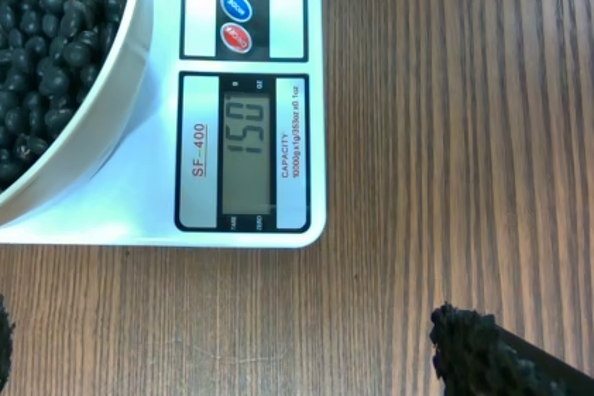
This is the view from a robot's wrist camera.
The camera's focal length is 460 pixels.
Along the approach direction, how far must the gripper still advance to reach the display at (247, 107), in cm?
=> 11.6
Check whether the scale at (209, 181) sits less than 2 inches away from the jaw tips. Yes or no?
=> no
